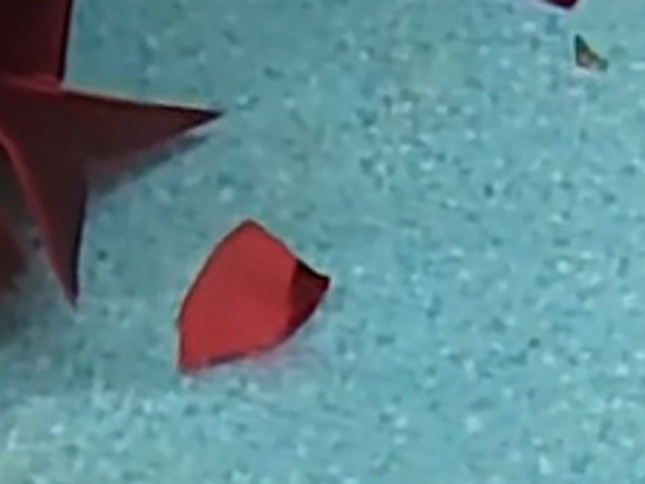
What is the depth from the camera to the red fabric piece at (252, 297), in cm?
28.9
